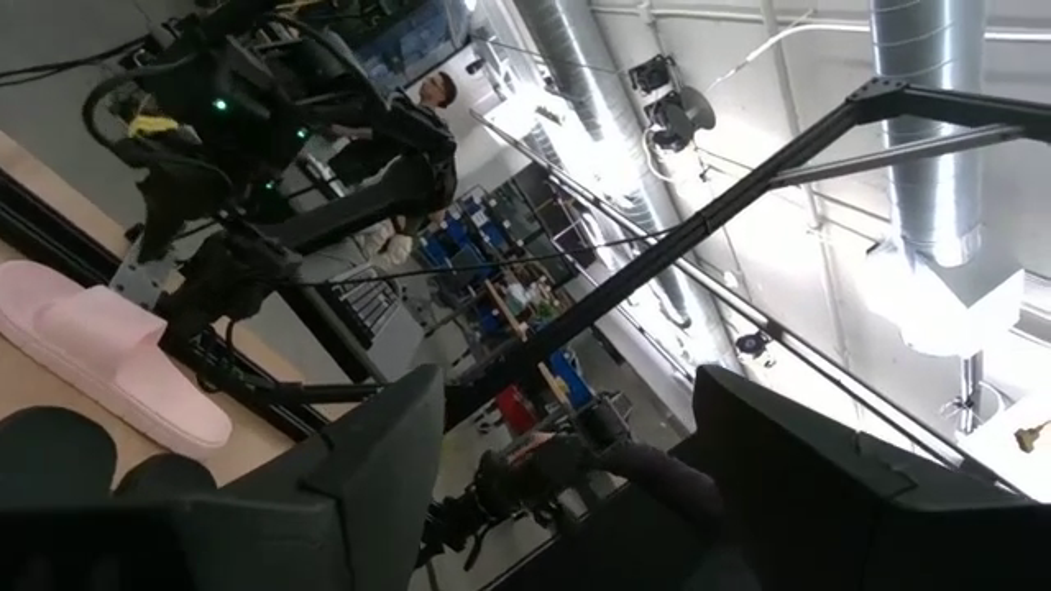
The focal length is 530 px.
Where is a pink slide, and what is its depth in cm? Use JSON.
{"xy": [89, 335], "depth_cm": 47.2}
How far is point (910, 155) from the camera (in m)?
0.752
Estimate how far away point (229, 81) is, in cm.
41.8
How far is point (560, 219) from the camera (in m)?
5.113
